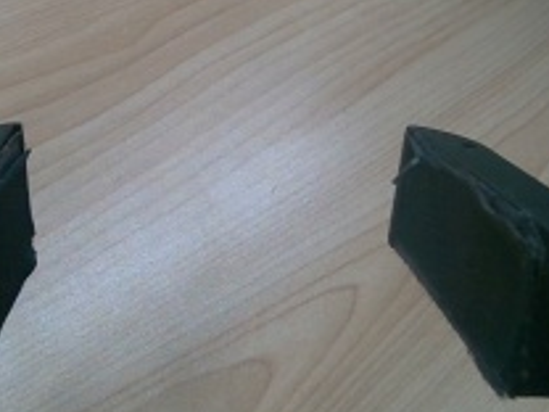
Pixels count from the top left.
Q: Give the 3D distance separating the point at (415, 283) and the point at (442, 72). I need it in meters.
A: ~0.102 m
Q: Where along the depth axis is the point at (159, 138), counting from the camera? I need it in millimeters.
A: The camera is 198 mm from the point at (159, 138).
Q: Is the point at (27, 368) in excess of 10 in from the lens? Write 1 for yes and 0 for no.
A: 0
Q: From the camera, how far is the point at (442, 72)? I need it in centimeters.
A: Around 25.6 cm.
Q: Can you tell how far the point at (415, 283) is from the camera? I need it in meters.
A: It's roughly 0.202 m from the lens.
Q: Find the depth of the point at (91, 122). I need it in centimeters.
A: Maybe 19.3 cm.
